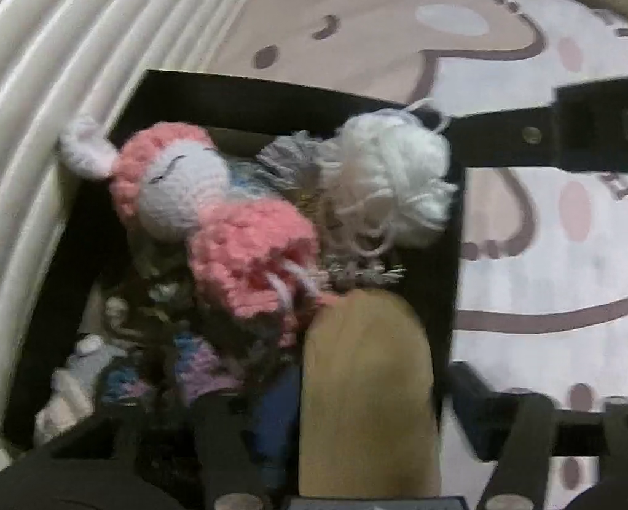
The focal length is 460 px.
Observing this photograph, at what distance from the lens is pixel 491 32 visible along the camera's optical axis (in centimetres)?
33.7

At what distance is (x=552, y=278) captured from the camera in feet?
0.830

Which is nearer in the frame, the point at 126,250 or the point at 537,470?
the point at 537,470

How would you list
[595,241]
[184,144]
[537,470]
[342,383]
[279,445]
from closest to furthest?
[537,470] < [279,445] < [342,383] < [184,144] < [595,241]

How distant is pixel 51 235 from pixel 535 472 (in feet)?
0.651

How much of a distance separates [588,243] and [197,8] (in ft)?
0.987

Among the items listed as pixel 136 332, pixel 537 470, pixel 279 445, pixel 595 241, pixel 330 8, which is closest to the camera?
pixel 537 470

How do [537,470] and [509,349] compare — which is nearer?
[537,470]

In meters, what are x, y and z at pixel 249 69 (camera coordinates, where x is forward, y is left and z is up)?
(0.310, 0.049, 0.132)

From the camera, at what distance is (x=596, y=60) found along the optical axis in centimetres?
34.1

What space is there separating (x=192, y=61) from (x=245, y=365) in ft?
0.698

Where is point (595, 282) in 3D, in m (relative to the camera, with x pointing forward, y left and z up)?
(0.254, -0.178, -0.017)

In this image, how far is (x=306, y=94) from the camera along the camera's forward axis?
0.222 metres

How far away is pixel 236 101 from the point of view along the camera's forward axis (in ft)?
0.780

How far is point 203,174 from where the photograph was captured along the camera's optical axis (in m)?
0.190

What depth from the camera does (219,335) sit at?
0.559 ft

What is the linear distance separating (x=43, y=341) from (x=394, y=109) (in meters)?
0.196

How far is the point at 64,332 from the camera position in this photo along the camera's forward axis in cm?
19.8

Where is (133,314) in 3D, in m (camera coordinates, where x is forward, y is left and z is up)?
(0.224, 0.094, -0.030)

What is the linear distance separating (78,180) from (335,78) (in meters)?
0.187

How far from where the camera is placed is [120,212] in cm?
19.0

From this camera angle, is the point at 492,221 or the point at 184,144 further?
the point at 492,221

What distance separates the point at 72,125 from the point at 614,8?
519mm
